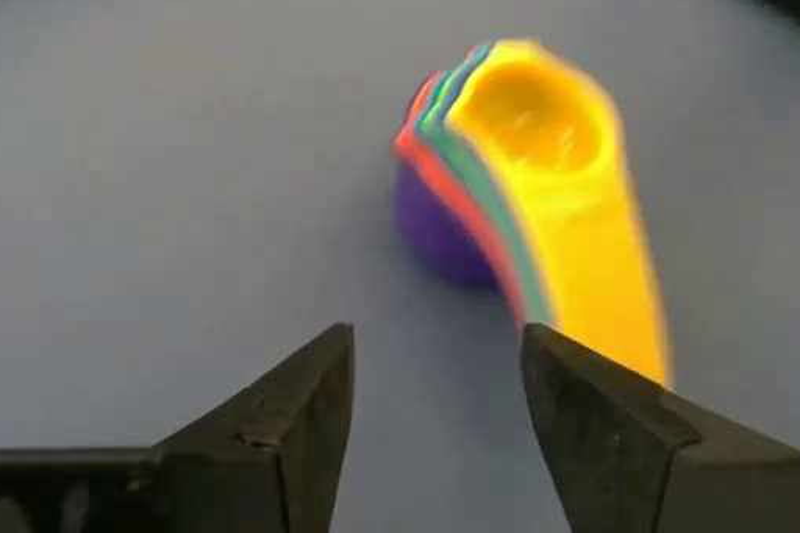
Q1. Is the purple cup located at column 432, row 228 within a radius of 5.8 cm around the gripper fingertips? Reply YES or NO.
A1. NO.

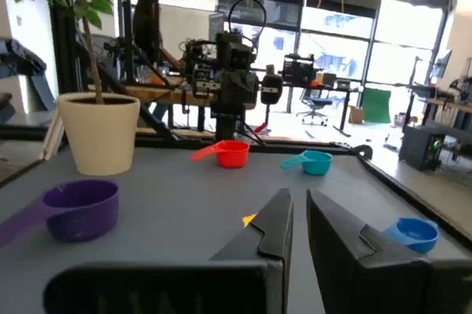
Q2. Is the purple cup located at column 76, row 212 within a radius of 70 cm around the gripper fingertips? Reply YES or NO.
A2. YES.

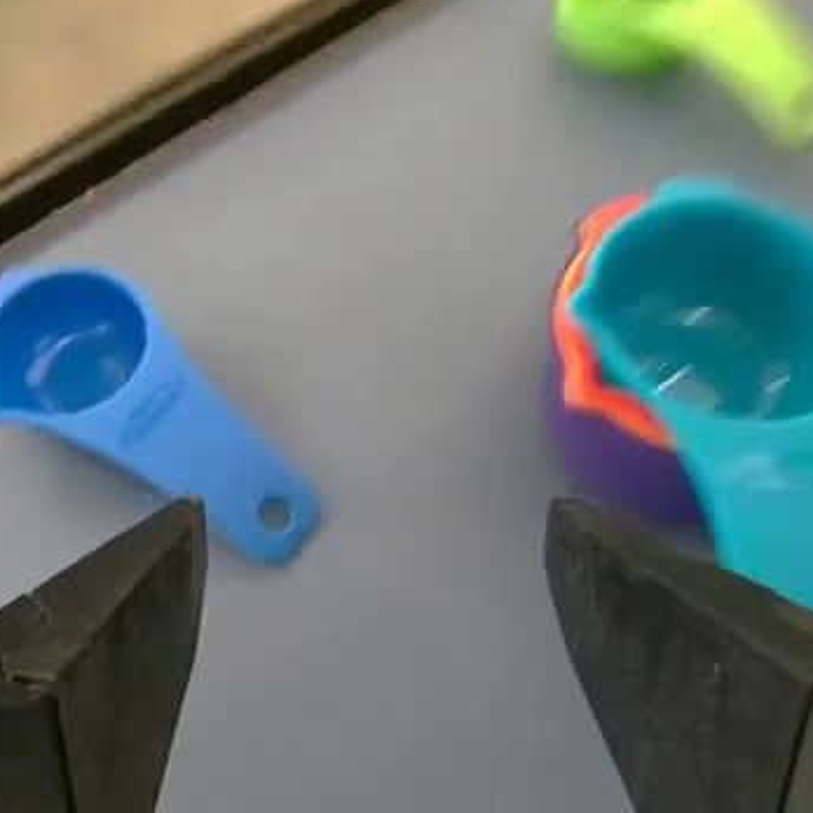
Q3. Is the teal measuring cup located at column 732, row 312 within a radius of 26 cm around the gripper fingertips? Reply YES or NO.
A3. YES.

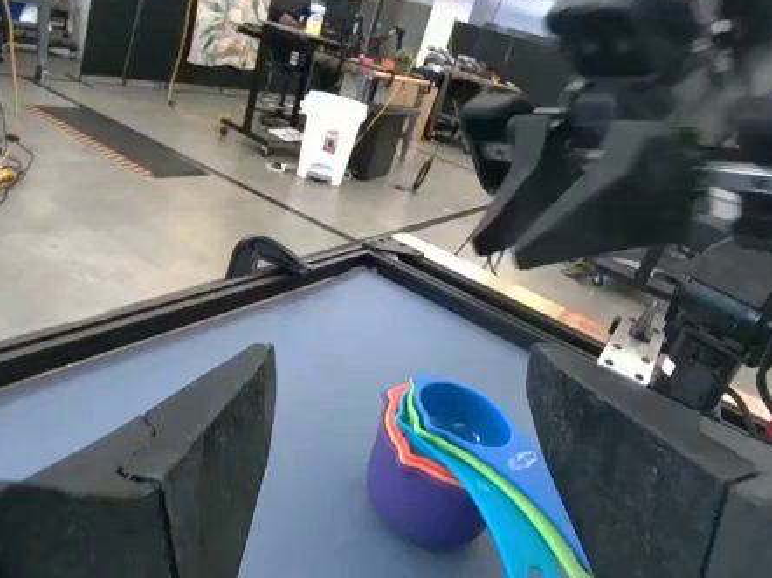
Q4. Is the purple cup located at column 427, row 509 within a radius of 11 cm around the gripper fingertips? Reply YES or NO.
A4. NO.

